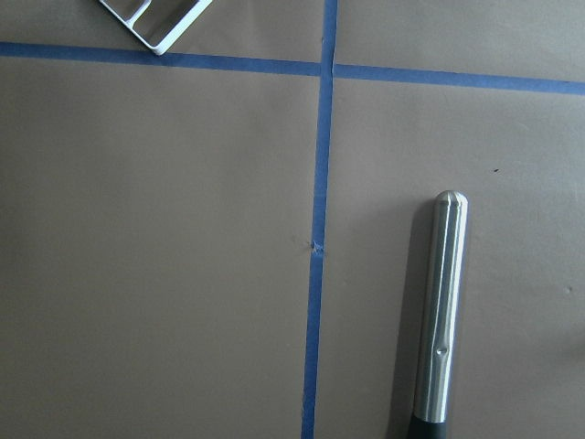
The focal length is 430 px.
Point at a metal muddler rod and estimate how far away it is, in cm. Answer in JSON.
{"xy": [448, 242], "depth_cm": 31.6}
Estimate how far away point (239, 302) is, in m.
0.325
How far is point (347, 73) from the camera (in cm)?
31.7
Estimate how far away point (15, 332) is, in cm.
31.5
